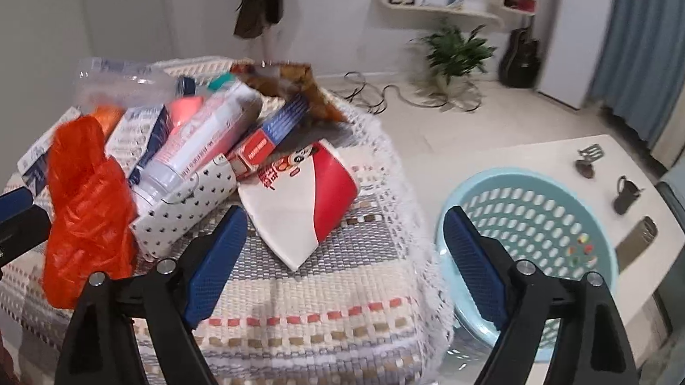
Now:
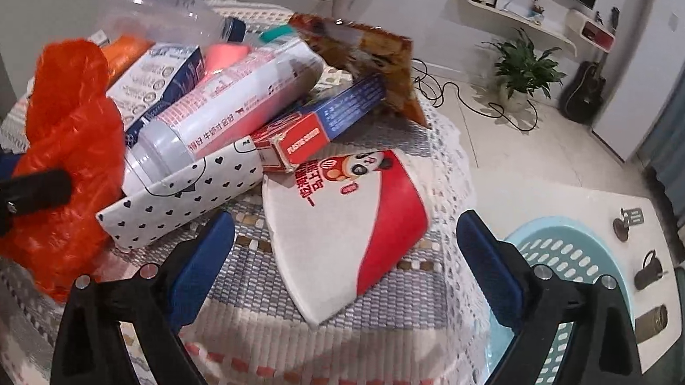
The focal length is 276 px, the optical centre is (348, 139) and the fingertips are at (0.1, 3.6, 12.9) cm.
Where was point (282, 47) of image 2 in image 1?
[229, 91]
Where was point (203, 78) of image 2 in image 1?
[174, 128]
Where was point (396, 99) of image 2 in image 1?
[319, 108]
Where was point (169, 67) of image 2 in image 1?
[145, 125]
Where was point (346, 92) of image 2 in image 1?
[279, 111]
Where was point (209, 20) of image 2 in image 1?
[165, 82]
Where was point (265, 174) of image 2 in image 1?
[238, 181]
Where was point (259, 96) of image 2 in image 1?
[221, 130]
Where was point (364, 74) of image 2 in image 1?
[291, 96]
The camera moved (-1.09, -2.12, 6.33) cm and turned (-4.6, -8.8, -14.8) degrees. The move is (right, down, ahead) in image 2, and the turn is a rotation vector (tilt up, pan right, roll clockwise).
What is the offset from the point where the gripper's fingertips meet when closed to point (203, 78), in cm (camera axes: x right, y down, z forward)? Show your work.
Same point in image 1: (174, 128)
Lens distortion: too large to triangulate
Estimated depth: about 20.5 cm
Right of the camera: about -12.1 cm
Down from the camera: about -5.1 cm
Offset = (right, down, depth) - fingertips = (-12.1, -5.1, 20.5) - (0.1, 3.6, 12.9) = (-12.2, -8.7, 7.6) cm
Would the fingertips close on that exact spot? no
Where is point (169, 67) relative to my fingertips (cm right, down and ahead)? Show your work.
Same point in image 1: (145, 125)
Lens distortion: too large to triangulate
Estimated depth: about 17.9 cm
Right of the camera: about -14.2 cm
Down from the camera: about -5.7 cm
Offset = (right, down, depth) - fingertips = (-14.2, -5.7, 17.9) - (0.1, 3.6, 12.9) = (-14.3, -9.3, 5.0) cm
Would the fingertips close on that exact spot? no
